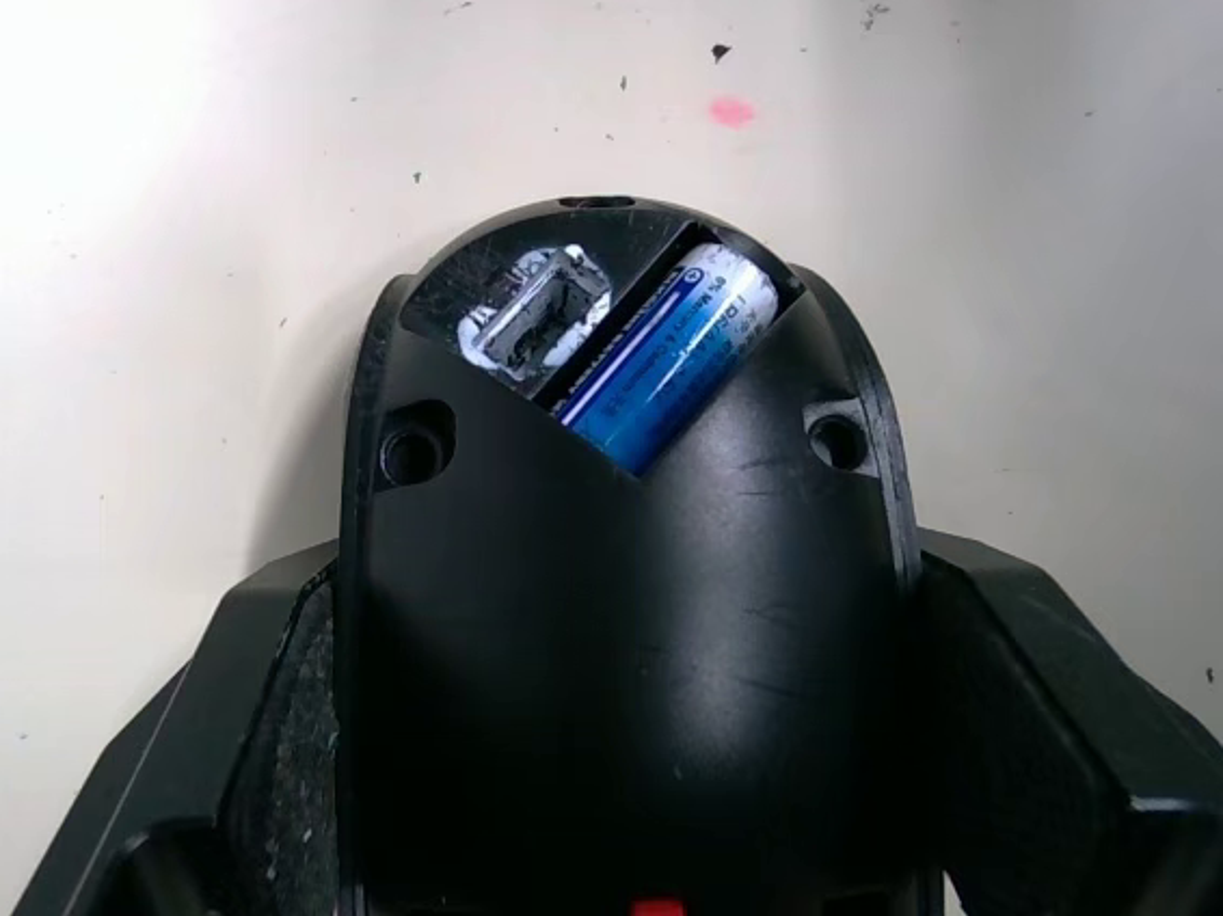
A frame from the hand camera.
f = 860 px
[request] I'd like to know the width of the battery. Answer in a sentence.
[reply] A grasp on the battery requires a jaw opening of about 11mm.
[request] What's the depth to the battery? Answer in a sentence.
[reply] The battery sits 85mm from the camera.
